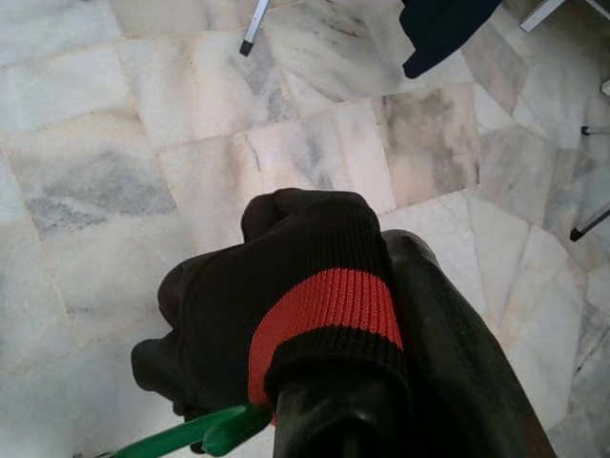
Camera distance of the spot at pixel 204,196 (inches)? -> around 31.1 inches
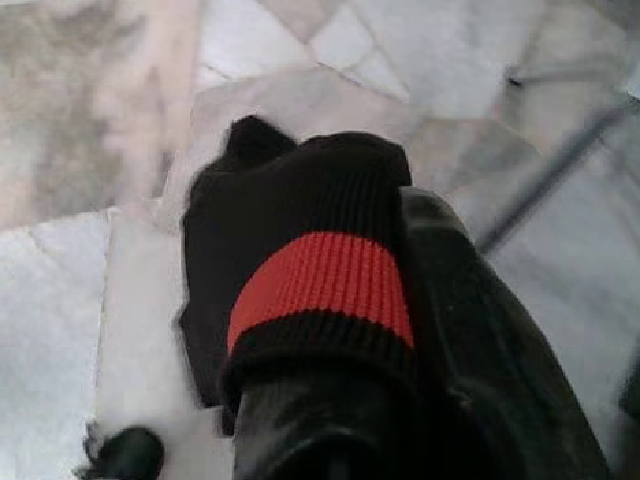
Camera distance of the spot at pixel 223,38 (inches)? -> around 29.2 inches
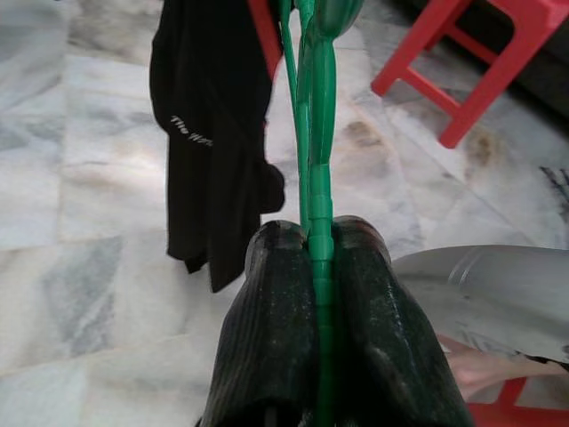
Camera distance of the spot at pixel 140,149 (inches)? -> around 35.4 inches
